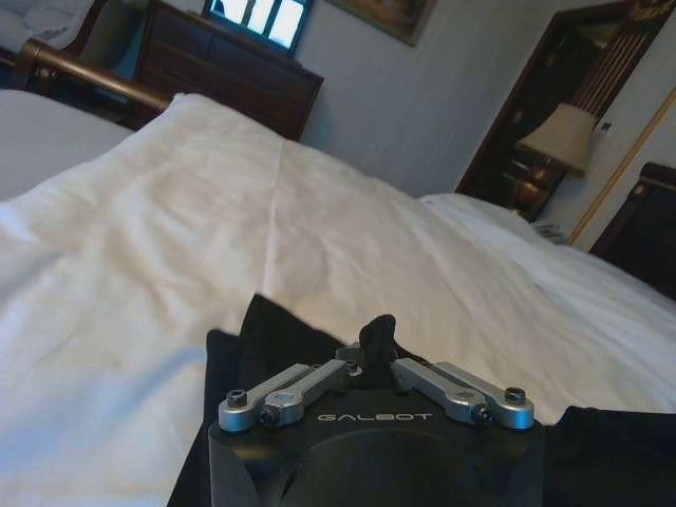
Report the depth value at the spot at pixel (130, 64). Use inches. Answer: Maybe 115.8in.
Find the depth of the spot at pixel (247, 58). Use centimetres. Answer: The depth is 273.3cm.
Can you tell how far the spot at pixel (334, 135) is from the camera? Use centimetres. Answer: 352.2cm.
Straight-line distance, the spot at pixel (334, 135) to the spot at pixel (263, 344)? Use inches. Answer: Around 132.2in.
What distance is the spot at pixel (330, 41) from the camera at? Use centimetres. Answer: About 321.0cm.
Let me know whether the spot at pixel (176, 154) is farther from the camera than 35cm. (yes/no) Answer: Yes.
